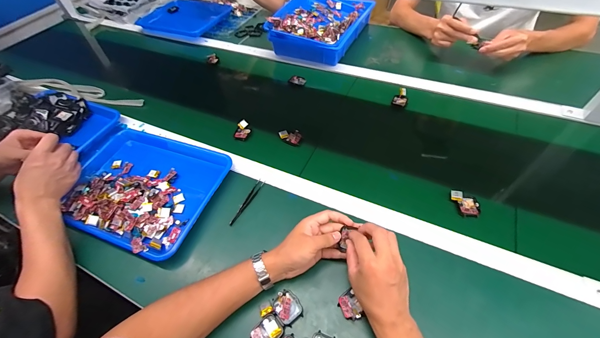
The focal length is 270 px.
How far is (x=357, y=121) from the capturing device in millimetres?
1299

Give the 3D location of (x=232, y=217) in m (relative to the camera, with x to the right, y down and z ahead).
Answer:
(-0.130, 0.094, 0.524)

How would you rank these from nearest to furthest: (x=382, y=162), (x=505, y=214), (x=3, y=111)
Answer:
(x=505, y=214) < (x=3, y=111) < (x=382, y=162)

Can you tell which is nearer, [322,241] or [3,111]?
[322,241]

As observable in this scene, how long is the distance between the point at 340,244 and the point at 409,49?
0.731m

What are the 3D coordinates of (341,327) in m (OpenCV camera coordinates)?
(0.062, 0.237, 0.406)

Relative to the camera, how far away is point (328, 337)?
0.397 metres

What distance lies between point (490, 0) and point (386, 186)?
392mm

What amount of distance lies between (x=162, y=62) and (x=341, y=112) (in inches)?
35.52

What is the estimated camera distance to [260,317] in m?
0.413

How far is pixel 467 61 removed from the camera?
1.027 meters

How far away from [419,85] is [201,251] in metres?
0.699

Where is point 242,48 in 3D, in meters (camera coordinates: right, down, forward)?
(-0.201, -0.418, 0.941)

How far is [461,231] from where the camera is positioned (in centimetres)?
49.6

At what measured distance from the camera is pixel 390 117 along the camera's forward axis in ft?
3.897

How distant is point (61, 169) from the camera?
49.2 centimetres

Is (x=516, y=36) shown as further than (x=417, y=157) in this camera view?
No

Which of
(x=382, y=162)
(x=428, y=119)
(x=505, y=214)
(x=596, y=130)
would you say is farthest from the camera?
(x=382, y=162)

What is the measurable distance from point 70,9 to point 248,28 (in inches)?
31.47

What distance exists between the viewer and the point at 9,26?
1.424 meters

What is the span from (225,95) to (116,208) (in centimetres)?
150.4

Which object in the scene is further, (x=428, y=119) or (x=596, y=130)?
(x=428, y=119)

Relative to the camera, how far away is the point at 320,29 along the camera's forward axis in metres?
0.845
